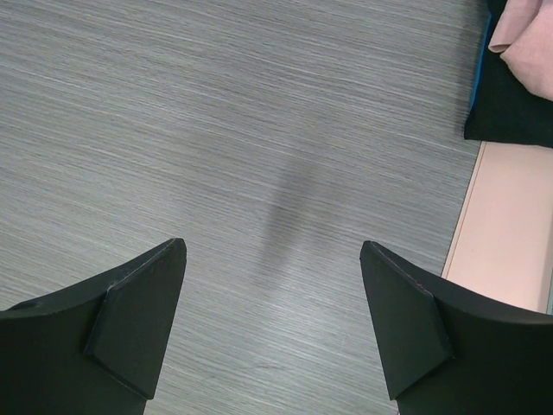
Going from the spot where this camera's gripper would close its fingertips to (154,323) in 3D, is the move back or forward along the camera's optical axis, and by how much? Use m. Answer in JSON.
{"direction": "back", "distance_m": 0.036}

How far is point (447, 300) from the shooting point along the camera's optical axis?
8.1 centimetres

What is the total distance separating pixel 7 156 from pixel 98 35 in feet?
0.48

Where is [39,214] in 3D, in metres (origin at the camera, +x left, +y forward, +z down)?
(0.228, 0.320, 0.007)

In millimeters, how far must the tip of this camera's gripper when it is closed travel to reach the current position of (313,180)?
152

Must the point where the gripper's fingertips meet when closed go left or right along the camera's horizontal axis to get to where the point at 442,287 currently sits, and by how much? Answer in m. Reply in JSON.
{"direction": "right", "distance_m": 0.048}

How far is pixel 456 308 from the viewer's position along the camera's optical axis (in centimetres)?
7.5

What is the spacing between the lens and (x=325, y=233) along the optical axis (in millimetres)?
291

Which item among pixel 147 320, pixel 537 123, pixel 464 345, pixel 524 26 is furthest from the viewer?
pixel 537 123

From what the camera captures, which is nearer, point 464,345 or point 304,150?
point 464,345

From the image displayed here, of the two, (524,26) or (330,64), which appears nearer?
(524,26)

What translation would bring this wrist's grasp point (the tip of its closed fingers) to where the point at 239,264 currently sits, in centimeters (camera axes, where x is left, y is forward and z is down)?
(3.1, 14.9, 3.3)

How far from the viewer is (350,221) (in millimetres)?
288

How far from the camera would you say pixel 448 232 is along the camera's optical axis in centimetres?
28.0

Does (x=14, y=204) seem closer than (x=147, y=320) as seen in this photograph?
No

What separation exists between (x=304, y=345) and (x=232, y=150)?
18.1 centimetres

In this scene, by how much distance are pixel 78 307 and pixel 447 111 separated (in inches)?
11.60

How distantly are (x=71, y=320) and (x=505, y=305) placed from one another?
0.10 metres

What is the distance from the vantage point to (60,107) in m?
0.32

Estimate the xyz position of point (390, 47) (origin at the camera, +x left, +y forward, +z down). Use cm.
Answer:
(-9.5, 28.4, -13.5)

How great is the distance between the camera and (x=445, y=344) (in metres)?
0.08

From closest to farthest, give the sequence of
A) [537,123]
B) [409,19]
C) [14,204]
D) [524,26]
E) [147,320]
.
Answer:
1. [147,320]
2. [524,26]
3. [537,123]
4. [409,19]
5. [14,204]

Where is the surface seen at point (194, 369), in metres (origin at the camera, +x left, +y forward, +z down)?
(0.075, 0.304, 0.147)

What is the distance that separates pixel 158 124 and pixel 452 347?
0.29 metres

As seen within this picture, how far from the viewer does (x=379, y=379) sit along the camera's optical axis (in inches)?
11.26

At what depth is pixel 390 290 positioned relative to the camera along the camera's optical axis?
0.11 m

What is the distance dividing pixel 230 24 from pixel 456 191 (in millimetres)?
243
